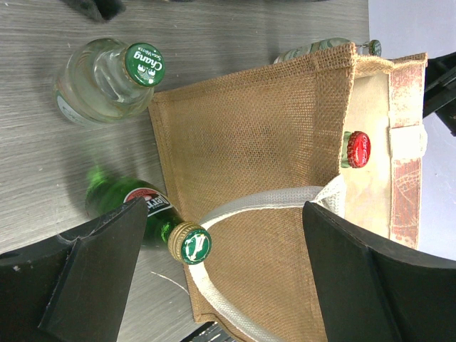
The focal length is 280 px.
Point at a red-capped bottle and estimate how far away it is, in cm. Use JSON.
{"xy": [357, 142], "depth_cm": 20.1}
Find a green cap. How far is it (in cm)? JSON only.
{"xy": [144, 63], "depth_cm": 17.2}
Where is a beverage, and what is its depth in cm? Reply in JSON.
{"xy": [105, 85], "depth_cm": 18.7}
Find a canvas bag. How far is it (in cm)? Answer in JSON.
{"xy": [244, 133], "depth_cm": 25.1}
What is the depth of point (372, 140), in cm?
30.7
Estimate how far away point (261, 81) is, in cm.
21.9
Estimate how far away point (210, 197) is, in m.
0.314
